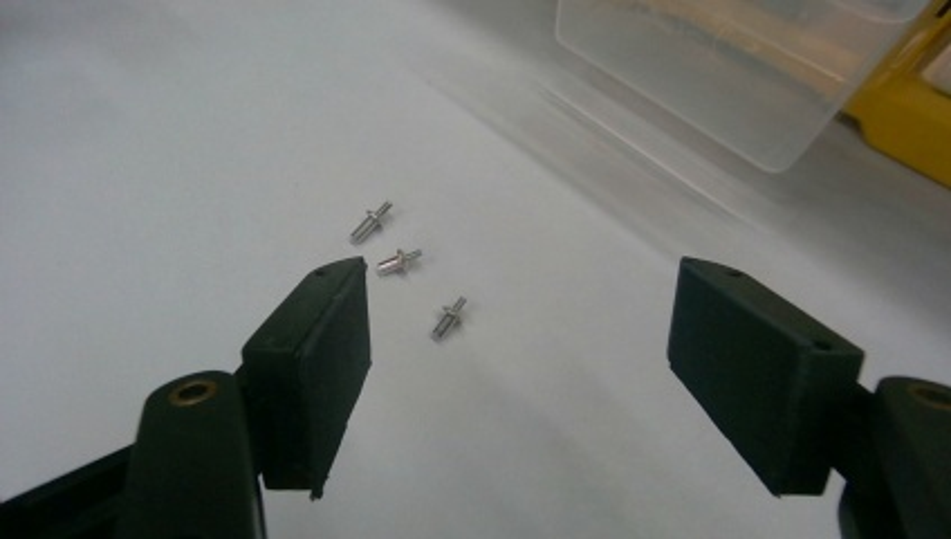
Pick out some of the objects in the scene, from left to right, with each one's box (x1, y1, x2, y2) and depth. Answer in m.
1. small metal pin: [350, 202, 393, 245], 0.196 m
2. small metal pin: [377, 249, 422, 276], 0.186 m
3. small metal pin: [431, 296, 467, 341], 0.175 m
4. clear plastic container: [556, 0, 926, 171], 0.239 m
5. yellow plastic case: [843, 0, 951, 186], 0.199 m

